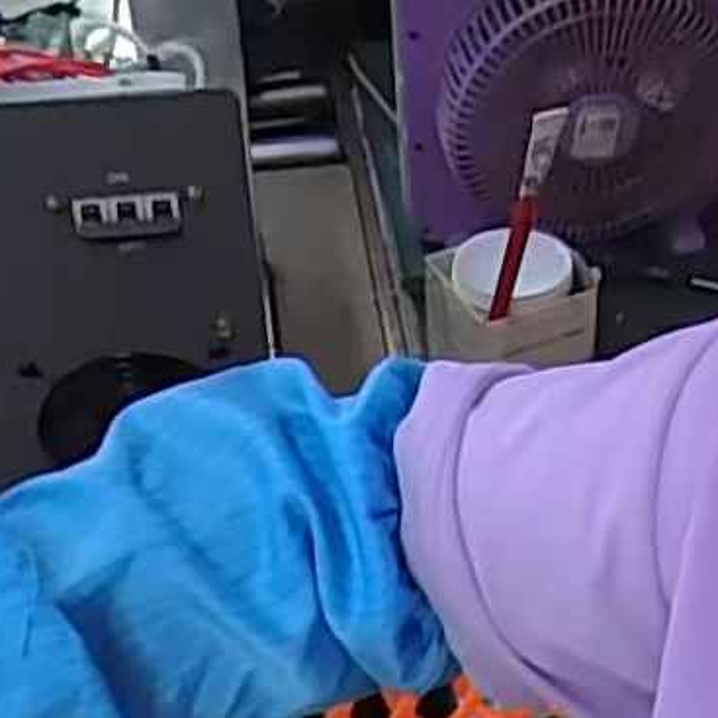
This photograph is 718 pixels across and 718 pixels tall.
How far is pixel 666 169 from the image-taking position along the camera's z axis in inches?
43.71

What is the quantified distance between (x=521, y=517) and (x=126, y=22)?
1.967 feet

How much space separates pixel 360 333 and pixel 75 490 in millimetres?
811

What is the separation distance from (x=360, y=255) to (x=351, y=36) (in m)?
0.37

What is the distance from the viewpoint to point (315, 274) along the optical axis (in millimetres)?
1178

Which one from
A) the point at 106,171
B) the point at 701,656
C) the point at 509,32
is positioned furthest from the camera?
the point at 509,32

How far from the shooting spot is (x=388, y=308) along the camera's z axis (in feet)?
3.73

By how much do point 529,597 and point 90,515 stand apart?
119mm

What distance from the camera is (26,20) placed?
93.4 cm

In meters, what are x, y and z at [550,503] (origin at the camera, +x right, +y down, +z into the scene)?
(0.050, 0.037, 0.314)

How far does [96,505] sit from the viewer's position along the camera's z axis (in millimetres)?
335

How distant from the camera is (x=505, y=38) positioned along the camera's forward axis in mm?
996

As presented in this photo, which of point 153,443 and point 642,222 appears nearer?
point 153,443

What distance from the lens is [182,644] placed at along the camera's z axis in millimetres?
345

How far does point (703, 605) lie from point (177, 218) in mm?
421

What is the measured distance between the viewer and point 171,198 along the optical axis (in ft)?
2.10

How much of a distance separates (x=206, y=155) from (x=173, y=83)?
3.9 cm

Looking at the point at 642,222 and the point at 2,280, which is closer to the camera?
the point at 2,280

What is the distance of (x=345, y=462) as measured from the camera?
13.60 inches

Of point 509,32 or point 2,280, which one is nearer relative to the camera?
point 2,280

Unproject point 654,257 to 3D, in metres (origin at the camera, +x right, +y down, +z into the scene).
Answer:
(0.278, -0.096, 1.146)

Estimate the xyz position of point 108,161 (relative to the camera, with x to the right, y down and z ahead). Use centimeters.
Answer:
(-12.1, -9.5, 62.3)

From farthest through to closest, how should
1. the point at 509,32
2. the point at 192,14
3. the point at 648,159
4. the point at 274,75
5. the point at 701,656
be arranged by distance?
the point at 274,75 → the point at 648,159 → the point at 509,32 → the point at 192,14 → the point at 701,656
